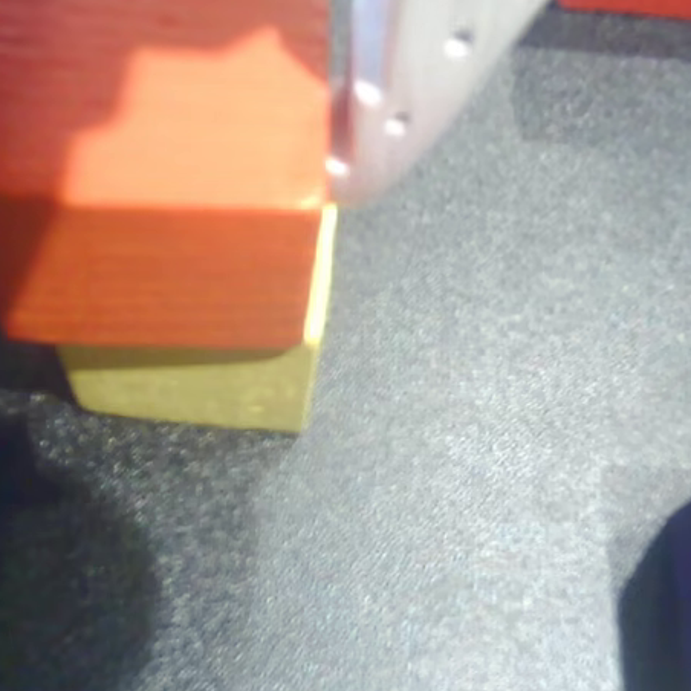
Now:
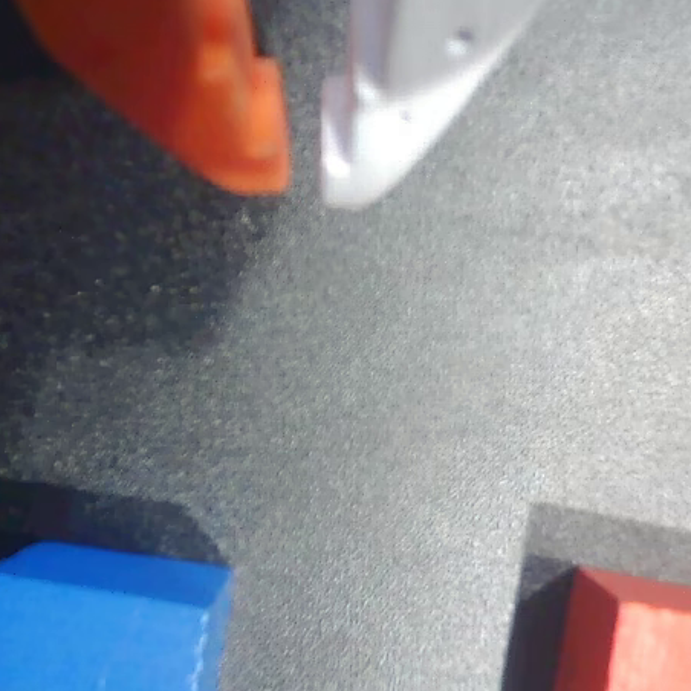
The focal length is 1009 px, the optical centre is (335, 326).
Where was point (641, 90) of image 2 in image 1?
out of view
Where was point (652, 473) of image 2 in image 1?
out of view
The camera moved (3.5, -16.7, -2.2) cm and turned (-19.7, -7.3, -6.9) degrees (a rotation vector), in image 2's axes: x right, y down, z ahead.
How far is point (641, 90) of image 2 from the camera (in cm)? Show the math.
Same point in image 1: out of view, so can't triangulate
Estimated depth ≈ 16.7 cm
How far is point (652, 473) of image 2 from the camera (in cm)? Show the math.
Same point in image 1: out of view, so can't triangulate
Estimated depth ≈ 15.9 cm
